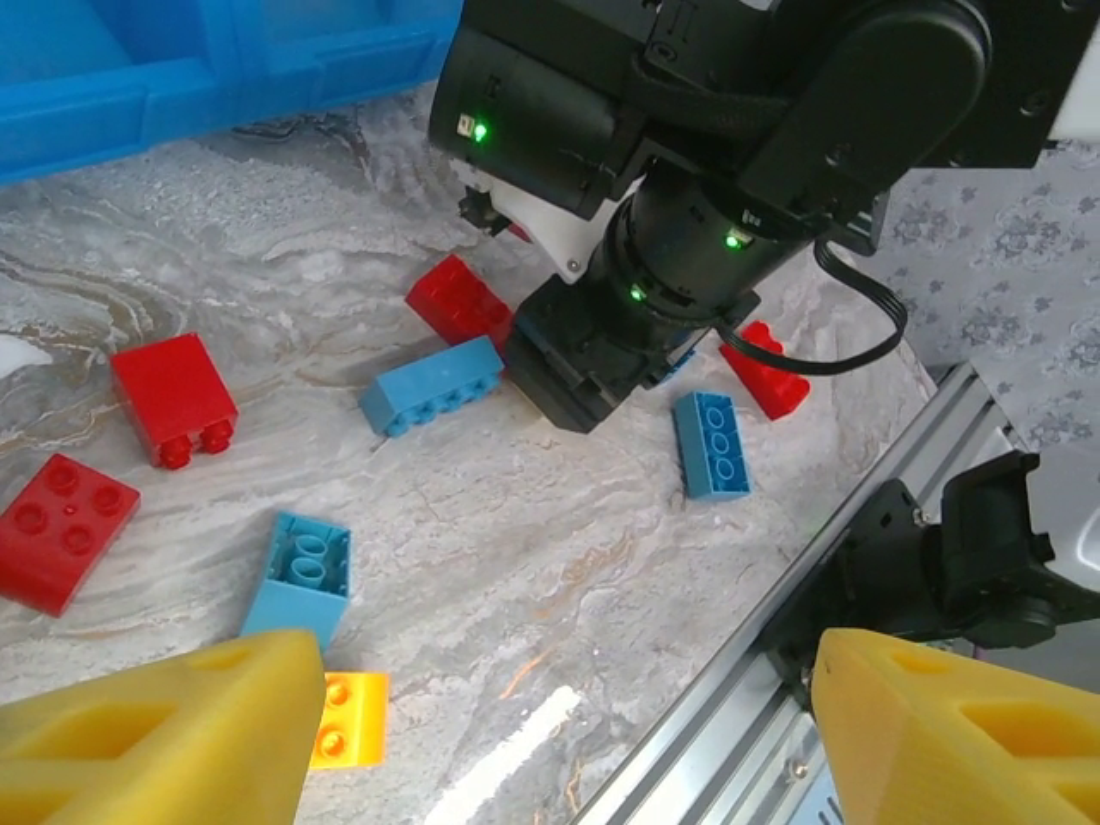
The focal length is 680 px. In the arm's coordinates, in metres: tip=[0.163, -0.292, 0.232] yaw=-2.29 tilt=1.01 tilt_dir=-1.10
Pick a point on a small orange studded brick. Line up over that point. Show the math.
Small orange studded brick: pixel (344, 719)
Going straight down, the gripper lands at: (289, 715)
Offset right in the image ≈ 0.012 m
Offset up in the image ≈ -0.002 m
Image right, in the arm's axes = (cos(yaw), sin(yaw)) = (cos(-2.29), sin(-2.29)) = (-0.659, -0.752)
Image up, in the arm's axes = (-sin(yaw), cos(yaw)) = (0.752, -0.659)
Move = offset right * image right + offset up * image up = 0.012 * (-0.659, -0.752) + (-0.002) * (0.752, -0.659) = (-0.009, -0.008) m
Target = tip + move = (0.163, -0.292) + (-0.009, -0.008) = (0.154, -0.300) m
Length of the move = sqrt((-0.009)^2 + (-0.008)^2) = 0.012 m
Already lined up (within 0.02 m)? 0.012 < 0.02, so yes
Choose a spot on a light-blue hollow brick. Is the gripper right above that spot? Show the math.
Light-blue hollow brick: pixel (301, 576)
Going straight down, the gripper lands at: (289, 715)
Offset right in the image ≈ -0.009 m
Offset up in the image ≈ 0.048 m
Image right, in the arm's axes = (cos(yaw), sin(yaw)) = (cos(-2.29), sin(-2.29)) = (-0.659, -0.752)
Image up, in the arm's axes = (-sin(yaw), cos(yaw)) = (0.752, -0.659)
Move = offset right * image right + offset up * image up = -0.009 * (-0.659, -0.752) + 0.048 * (0.752, -0.659) = (0.042, -0.025) m
Target = tip + move = (0.163, -0.292) + (0.042, -0.025) = (0.205, -0.317) m
Length of the move = sqrt(0.042^2 + (-0.025)^2) = 0.049 m
Lined up (within 0.02 m)? 0.049 >= 0.02, so no
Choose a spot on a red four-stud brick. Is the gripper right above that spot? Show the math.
Red four-stud brick: pixel (66, 530)
Going straight down, the gripper lands at: (289, 715)
Offset right in the image ≈ -0.088 m
Offset up in the image ≈ 0.056 m
Image right, in the arm's axes = (cos(yaw), sin(yaw)) = (cos(-2.29), sin(-2.29)) = (-0.659, -0.752)
Image up, in the arm's axes = (-sin(yaw), cos(yaw)) = (0.752, -0.659)
Move = offset right * image right + offset up * image up = -0.088 * (-0.659, -0.752) + 0.056 * (0.752, -0.659) = (0.100, 0.029) m
Target = tip + move = (0.163, -0.292) + (0.100, 0.029) = (0.263, -0.263) m
Length of the move = sqrt(0.100^2 + 0.029^2) = 0.104 m
Lined up (within 0.02 m)? 0.104 >= 0.02, so no
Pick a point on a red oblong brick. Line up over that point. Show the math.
Red oblong brick: pixel (172, 396)
Going straight down, the gripper lands at: (289, 715)
Offset right in the image ≈ -0.067 m
Offset up in the image ≈ 0.108 m
Image right, in the arm's axes = (cos(yaw), sin(yaw)) = (cos(-2.29), sin(-2.29)) = (-0.659, -0.752)
Image up, in the arm's axes = (-sin(yaw), cos(yaw)) = (0.752, -0.659)
Move = offset right * image right + offset up * image up = -0.067 * (-0.659, -0.752) + 0.108 * (0.752, -0.659) = (0.125, -0.021) m
Target = tip + move = (0.163, -0.292) + (0.125, -0.021) = (0.288, -0.313) m
Length of the move = sqrt(0.125^2 + (-0.021)^2) = 0.127 m
Already lined up (within 0.02 m)? 0.127 >= 0.02, so no
